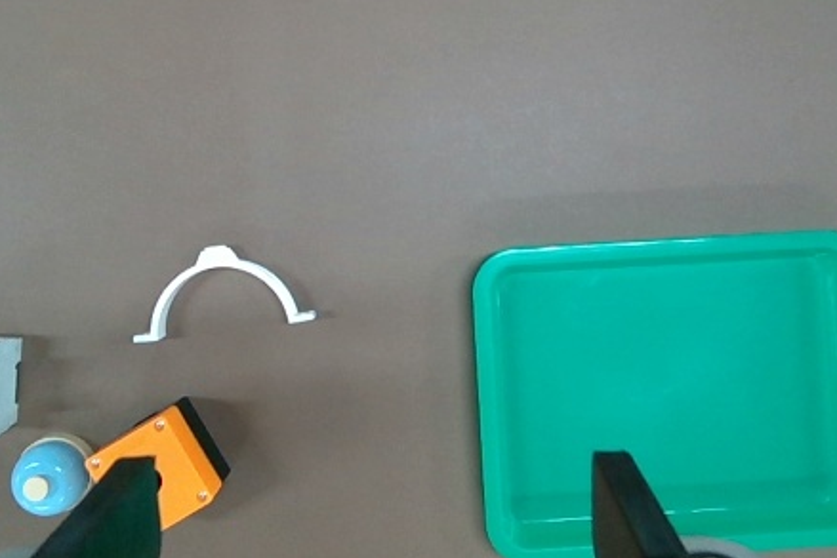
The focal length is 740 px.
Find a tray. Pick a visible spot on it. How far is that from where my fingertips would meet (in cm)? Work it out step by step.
Where the fingertips would meet: pixel (375, 467), depth ~ 16.4 cm
Tray: pixel (710, 357), depth ~ 63.6 cm
Ahead = object depth - fingertip depth = 63.6 - 16.4 = 47.2 cm
Right of the fingertips ~ 25.8 cm
Down from the fingertips ~ 7.7 cm
Total distance = sqrt(ahead**2 + right**2 + down**2) = sqrt(47.2**2 + 25.8**2 + 7.7**2) = 54.3 cm
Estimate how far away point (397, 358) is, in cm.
63.4
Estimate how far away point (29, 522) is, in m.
0.627
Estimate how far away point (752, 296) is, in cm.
63.7
